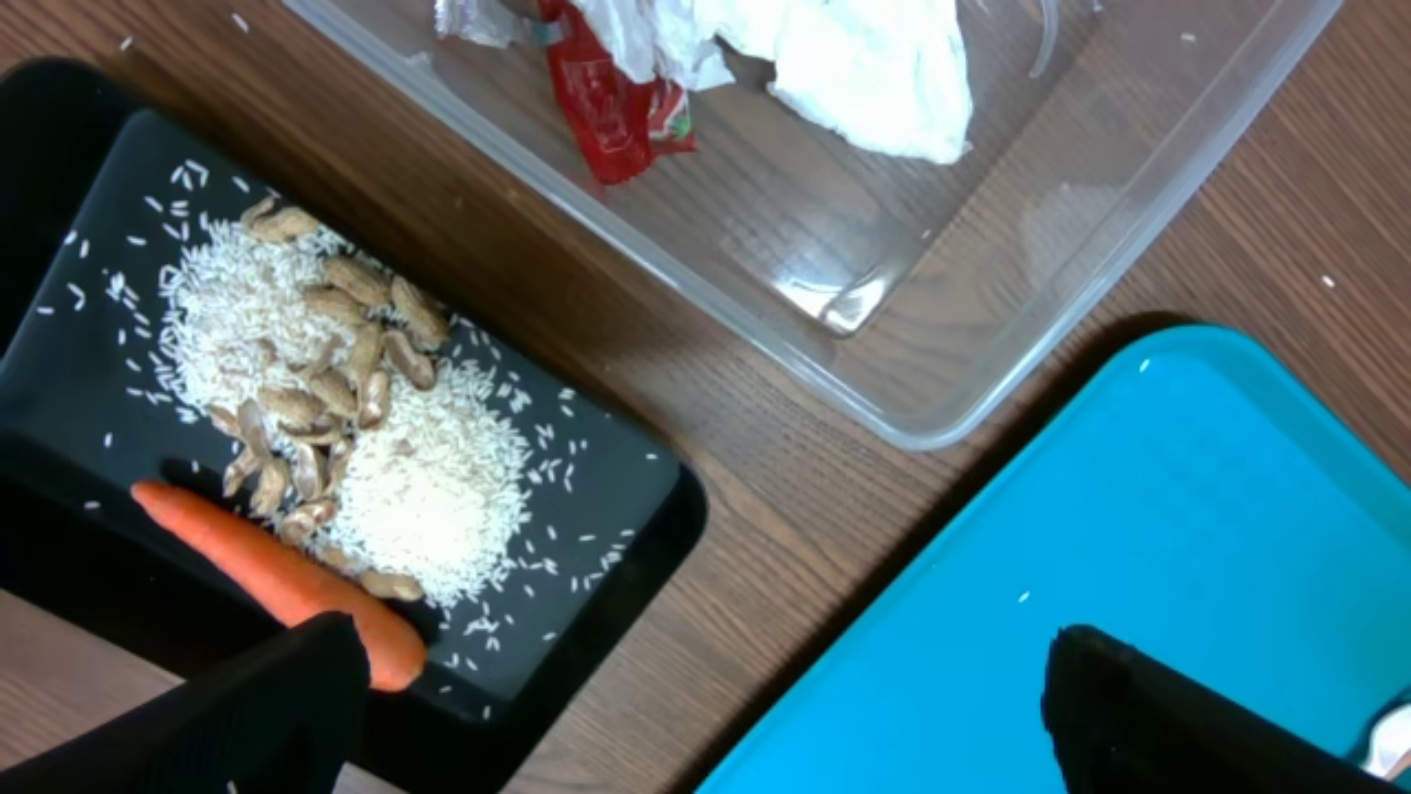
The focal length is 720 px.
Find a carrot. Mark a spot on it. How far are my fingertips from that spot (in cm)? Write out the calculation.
Where the fingertips would meet: at (701, 652), depth ≈ 9.5 cm
Carrot: at (281, 576), depth ≈ 29.1 cm
Forward = object depth − fingertip depth = 29.1 − 9.5 = 19.6 cm
Right of the fingertips ≈ -17.4 cm
Down from the fingertips ≈ 3.9 cm
Straight-line distance = √(forward² + right² + down²) = √(19.6² + (-17.4)² + 3.9²) = 26.5 cm
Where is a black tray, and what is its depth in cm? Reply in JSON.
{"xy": [95, 151], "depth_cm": 25.8}
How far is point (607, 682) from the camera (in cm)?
33.6
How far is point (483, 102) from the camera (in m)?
0.262
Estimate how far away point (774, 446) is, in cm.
30.8
